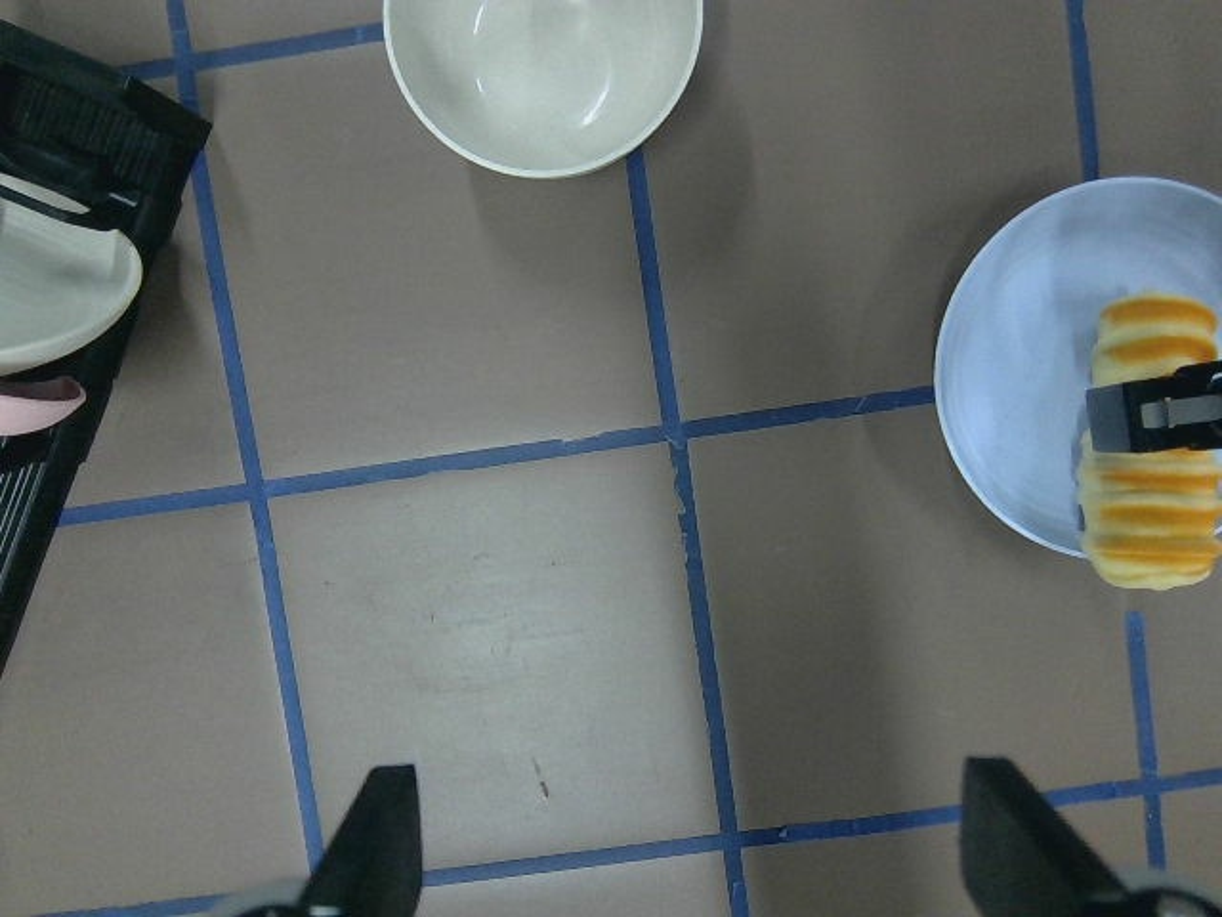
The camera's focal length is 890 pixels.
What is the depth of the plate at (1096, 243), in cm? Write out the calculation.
True span ≈ 18.5 cm
Edges: (978, 494), (1153, 179)
Apparent span = √((1153 − 978)² + (494 − 179)²) = 360 px
Distance from the camera = focal length × true span ÷ apparent span = 890 × 18.5 ÷ 360 = 45.7 cm
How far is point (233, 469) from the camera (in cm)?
50.2
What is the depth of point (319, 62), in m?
0.485
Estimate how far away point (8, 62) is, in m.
0.435
